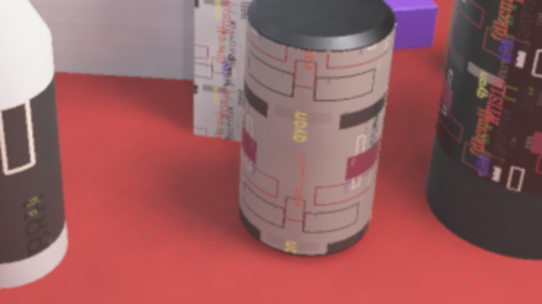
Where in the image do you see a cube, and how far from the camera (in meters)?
(412, 16), 0.643 meters

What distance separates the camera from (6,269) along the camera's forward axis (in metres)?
0.448

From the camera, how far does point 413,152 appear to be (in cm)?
56.2

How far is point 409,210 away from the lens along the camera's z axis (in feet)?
1.704

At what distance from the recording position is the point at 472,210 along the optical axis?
1.610 ft

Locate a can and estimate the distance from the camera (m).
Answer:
[313,113], 0.432 m
